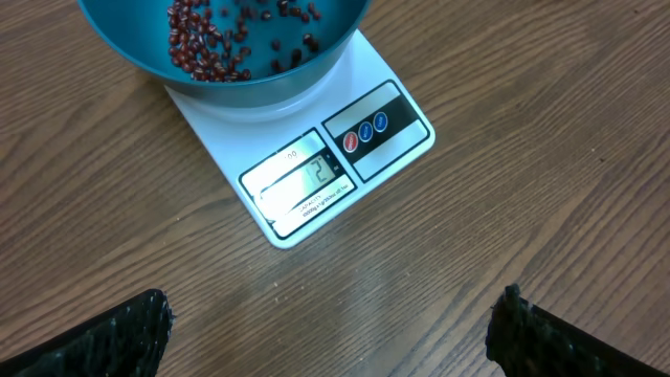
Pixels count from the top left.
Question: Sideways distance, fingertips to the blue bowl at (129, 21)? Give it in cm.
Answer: 12.7 to the left

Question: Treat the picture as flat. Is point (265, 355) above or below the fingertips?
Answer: below

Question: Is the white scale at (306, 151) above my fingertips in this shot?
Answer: yes

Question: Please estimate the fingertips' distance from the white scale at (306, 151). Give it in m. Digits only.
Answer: 0.167

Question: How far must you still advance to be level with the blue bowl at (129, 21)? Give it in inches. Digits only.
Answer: 6.3

